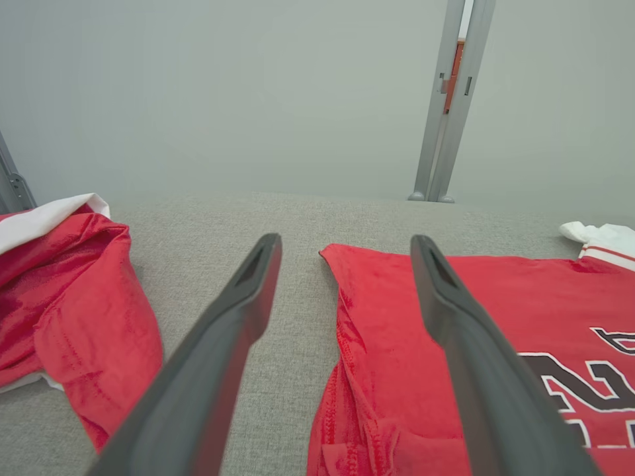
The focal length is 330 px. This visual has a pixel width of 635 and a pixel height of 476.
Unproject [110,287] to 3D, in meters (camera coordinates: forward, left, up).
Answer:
(0.238, 0.148, -0.035)

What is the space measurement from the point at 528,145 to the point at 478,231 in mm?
434

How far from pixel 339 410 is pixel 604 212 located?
0.845 metres

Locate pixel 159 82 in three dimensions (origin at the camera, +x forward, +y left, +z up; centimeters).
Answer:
(67.1, 32.7, 32.3)

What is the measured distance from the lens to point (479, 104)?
2.061ft

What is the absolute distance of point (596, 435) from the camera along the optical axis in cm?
17.8

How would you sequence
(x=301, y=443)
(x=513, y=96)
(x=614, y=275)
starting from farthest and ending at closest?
(x=513, y=96) → (x=614, y=275) → (x=301, y=443)

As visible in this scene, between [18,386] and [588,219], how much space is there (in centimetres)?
61.7

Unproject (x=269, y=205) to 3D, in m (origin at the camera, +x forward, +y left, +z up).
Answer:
(0.418, 0.061, 0.042)

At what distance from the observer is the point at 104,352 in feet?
0.679

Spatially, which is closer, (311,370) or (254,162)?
(311,370)

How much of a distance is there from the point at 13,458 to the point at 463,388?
253 mm

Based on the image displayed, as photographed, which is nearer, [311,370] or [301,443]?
[301,443]

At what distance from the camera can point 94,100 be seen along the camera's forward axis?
0.703 metres

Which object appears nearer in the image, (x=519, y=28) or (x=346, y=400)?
(x=346, y=400)

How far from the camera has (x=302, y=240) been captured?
1.140 feet

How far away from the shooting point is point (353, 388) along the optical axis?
19.6cm

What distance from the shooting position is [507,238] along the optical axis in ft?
1.173

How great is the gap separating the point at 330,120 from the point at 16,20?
2.148ft

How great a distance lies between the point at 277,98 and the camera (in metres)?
0.668

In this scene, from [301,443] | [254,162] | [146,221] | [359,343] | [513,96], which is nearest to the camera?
[301,443]

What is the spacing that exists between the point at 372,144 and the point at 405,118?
0.086 meters

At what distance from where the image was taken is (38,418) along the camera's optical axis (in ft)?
0.661
